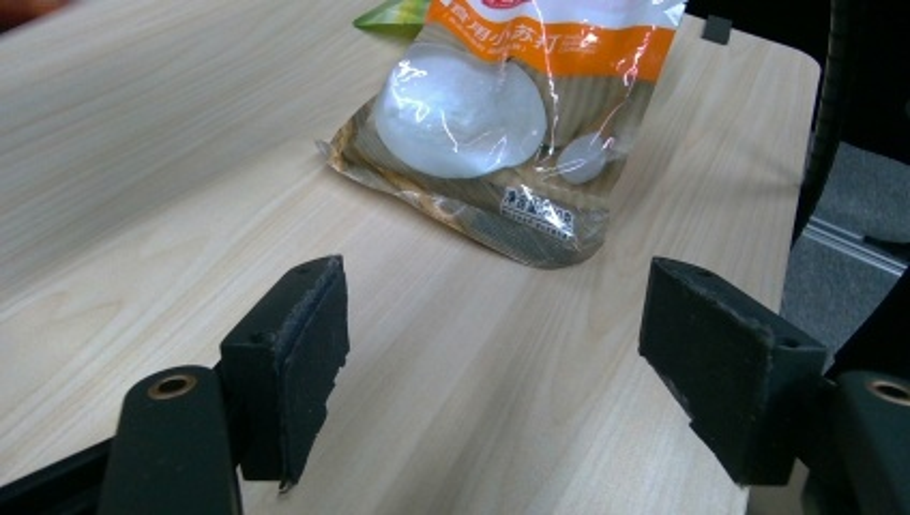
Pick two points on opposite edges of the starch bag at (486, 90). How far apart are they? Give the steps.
True size ≈ 12.1 cm
Edge pixels: (399, 60), (632, 141)
Apparent size = √((632 - 399)² + (141 - 60)²) = 247 px
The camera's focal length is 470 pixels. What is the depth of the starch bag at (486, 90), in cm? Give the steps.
Distance from the camera = focal length × true size / apparent size = 470 × 12.1 / 247 = 23.0 cm
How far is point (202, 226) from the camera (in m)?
0.214
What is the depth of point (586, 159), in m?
0.220
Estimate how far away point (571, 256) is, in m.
0.209
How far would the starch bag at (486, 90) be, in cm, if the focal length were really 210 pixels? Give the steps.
Distance from the camera = focal length × true size / apparent size = 210 × 12.1 / 247 = 10.3 cm
